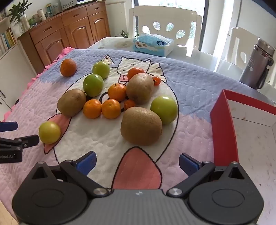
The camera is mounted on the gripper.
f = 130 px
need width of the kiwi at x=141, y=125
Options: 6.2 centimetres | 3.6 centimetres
6.2 centimetres
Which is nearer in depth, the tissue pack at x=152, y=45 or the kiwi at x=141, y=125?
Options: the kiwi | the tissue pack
the kiwi
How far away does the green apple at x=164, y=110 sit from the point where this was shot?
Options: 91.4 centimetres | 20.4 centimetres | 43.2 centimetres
20.4 centimetres
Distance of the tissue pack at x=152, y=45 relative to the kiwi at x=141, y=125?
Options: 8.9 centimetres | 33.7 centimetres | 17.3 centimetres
33.7 centimetres
